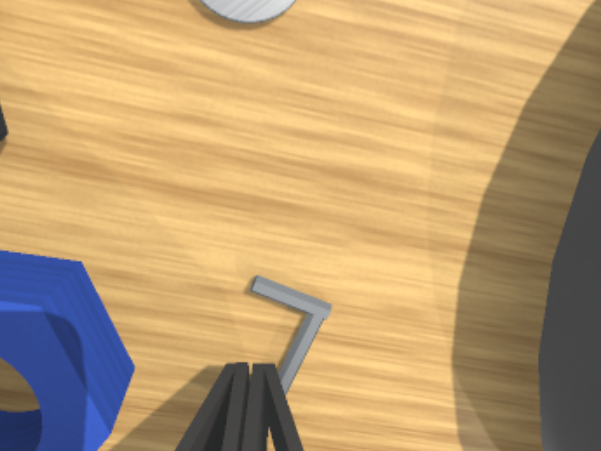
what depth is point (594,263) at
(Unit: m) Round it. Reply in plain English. That's 0.09 m.
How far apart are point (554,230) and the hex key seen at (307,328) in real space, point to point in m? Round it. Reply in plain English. Approximately 0.05 m.
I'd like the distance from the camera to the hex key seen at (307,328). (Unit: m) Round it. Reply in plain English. That's 0.09 m.
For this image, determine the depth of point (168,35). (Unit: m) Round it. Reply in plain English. About 0.08 m from the camera.
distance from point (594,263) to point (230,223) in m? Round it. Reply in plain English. Best guess: 0.06 m.
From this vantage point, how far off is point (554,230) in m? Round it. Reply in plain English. 0.10 m.
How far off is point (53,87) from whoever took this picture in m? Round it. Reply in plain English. Depth: 0.08 m.
